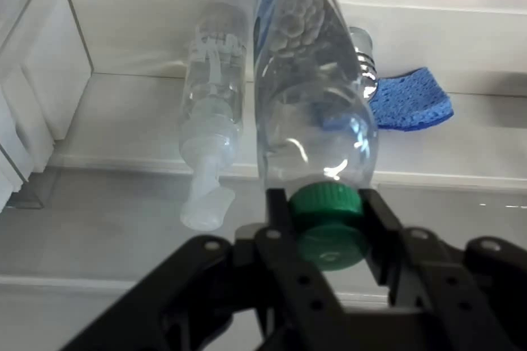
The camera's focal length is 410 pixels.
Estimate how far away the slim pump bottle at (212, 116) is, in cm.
30.2
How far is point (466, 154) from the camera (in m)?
0.38
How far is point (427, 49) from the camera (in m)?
0.38
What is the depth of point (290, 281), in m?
0.10
